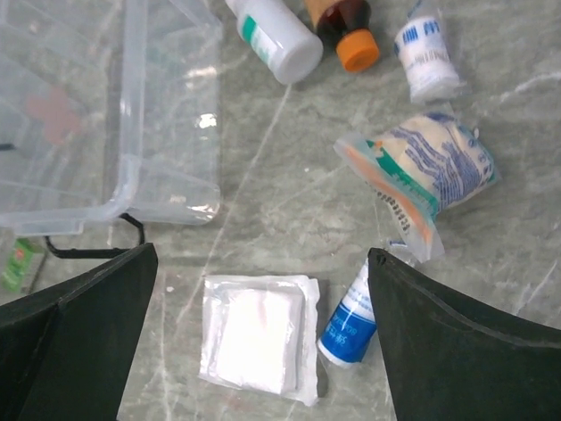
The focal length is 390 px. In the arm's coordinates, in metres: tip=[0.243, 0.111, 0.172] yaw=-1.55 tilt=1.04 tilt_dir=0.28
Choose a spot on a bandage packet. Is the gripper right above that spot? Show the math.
Bandage packet: at (259, 309)
Going straight down, the gripper lands at: (355, 252)
Offset right in the picture ≈ -0.074 m
Offset up in the picture ≈ -0.045 m
Picture right, in the arm's axes = (cos(yaw), sin(yaw)) = (cos(-1.55), sin(-1.55)) = (0.021, -1.000)
Picture up, in the arm's axes = (-sin(yaw), cos(yaw)) = (1.000, 0.021)
Move = offset right × picture right + offset up × picture up = -0.074 × (0.021, -1.000) + (-0.045) × (1.000, 0.021) = (-0.047, 0.073) m
Target = tip + move = (0.243, 0.111) + (-0.047, 0.073) = (0.196, 0.184) m
Length of the move = √((-0.047)² + 0.073²) = 0.087 m
Lined up (within 0.02 m)? 0.087 ≥ 0.02, so no
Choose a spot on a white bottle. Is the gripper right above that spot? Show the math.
White bottle: at (286, 45)
Going straight down, the gripper lands at: (355, 252)
Offset right in the picture ≈ -0.039 m
Offset up in the picture ≈ 0.158 m
Picture right, in the arm's axes = (cos(yaw), sin(yaw)) = (cos(-1.55), sin(-1.55)) = (0.021, -1.000)
Picture up, in the arm's axes = (-sin(yaw), cos(yaw)) = (1.000, 0.021)
Move = offset right × picture right + offset up × picture up = -0.039 × (0.021, -1.000) + 0.158 × (1.000, 0.021) = (0.157, 0.042) m
Target = tip + move = (0.243, 0.111) + (0.157, 0.042) = (0.400, 0.153) m
Length of the move = √(0.157² + 0.042²) = 0.163 m
Lined up (within 0.02 m)? 0.163 ≥ 0.02, so no
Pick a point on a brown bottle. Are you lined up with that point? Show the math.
Brown bottle: at (336, 28)
Going straight down, the gripper lands at: (355, 252)
Offset right in the picture ≈ -0.003 m
Offset up in the picture ≈ 0.168 m
Picture right, in the arm's axes = (cos(yaw), sin(yaw)) = (cos(-1.55), sin(-1.55)) = (0.021, -1.000)
Picture up, in the arm's axes = (-sin(yaw), cos(yaw)) = (1.000, 0.021)
Move = offset right × picture right + offset up × picture up = -0.003 × (0.021, -1.000) + 0.168 × (1.000, 0.021) = (0.168, 0.007) m
Target = tip + move = (0.243, 0.111) + (0.168, 0.007) = (0.411, 0.118) m
Length of the move = √(0.168² + 0.007²) = 0.168 m
Lined up (within 0.02 m)? 0.168 ≥ 0.02, so no
